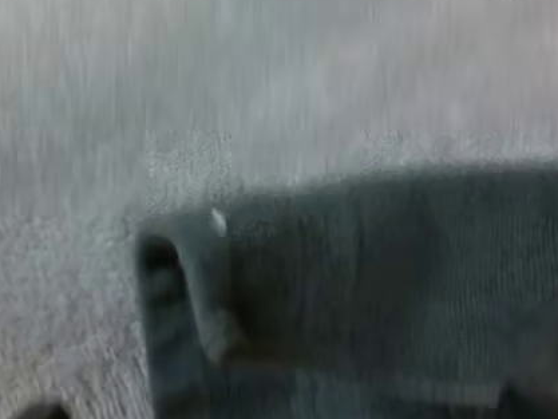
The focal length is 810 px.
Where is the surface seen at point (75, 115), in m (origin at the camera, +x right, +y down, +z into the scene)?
(-0.072, -0.033, 0.288)

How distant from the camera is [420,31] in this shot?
1.018 feet

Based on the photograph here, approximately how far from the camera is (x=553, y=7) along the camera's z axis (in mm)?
323

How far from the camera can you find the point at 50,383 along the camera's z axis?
10.52 inches

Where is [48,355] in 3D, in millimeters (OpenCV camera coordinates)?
(-76, 48, 269)

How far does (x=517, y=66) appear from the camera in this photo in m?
0.314

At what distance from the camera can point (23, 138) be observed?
0.931 ft

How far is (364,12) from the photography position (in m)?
0.310

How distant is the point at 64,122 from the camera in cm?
28.7

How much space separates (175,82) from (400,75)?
0.083m

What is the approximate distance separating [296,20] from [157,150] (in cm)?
7.2

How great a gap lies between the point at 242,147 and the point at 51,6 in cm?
8.7

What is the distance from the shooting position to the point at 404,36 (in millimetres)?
309

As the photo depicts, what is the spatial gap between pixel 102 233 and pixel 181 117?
5.1 centimetres

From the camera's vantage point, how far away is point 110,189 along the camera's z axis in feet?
0.934

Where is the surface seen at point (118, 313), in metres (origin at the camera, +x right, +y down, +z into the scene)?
(-0.055, 0.036, 0.276)

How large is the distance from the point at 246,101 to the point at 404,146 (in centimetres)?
6.0
